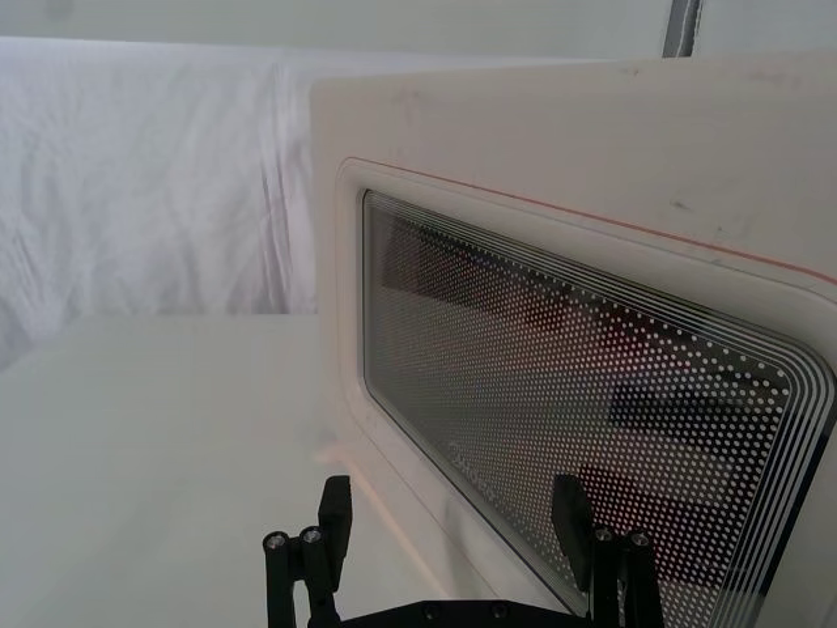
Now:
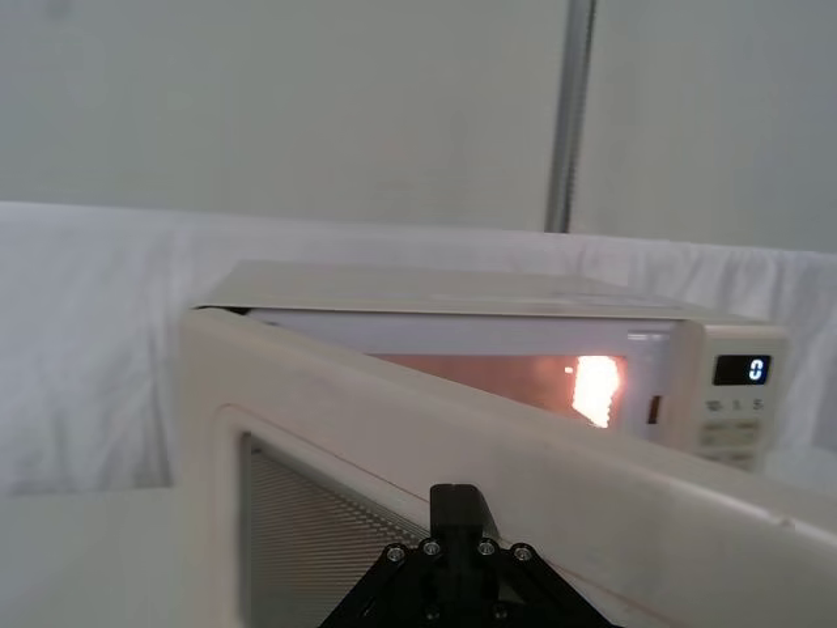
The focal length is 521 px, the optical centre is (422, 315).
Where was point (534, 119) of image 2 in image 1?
out of view
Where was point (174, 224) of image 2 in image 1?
[280, 57]
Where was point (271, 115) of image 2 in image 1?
out of view
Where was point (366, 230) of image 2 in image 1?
[471, 60]
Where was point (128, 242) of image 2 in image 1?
[238, 78]
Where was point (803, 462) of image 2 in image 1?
out of view
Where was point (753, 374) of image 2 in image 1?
out of view
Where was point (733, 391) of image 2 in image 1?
out of view
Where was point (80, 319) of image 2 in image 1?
[200, 157]
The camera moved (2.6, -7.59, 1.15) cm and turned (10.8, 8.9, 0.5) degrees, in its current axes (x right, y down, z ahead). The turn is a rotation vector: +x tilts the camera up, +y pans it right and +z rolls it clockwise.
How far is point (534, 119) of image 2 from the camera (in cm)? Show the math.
Same point in image 1: out of view, so can't triangulate
Depth by eye ≈ 89.6 cm
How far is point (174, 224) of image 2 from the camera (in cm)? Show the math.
Same point in image 1: (280, 57)
Lens distortion: small
Corrected for the turn = (280, 57) rotated by (-10.8, -8.9, -0.5) degrees = (201, 161)
Disparity in y = 161 − 224 = -63 px
Pixels from centre = 161 − 315 = -154 px
Depth = (focal length × move down − pixels from centre × move ahead) / disparity = (521 × (-7.59) − (-154) × 1.15) / (-63) = (-3954.39 − (-177.1)) / (-63) = -3777.29 / (-63) = 60.0 cm
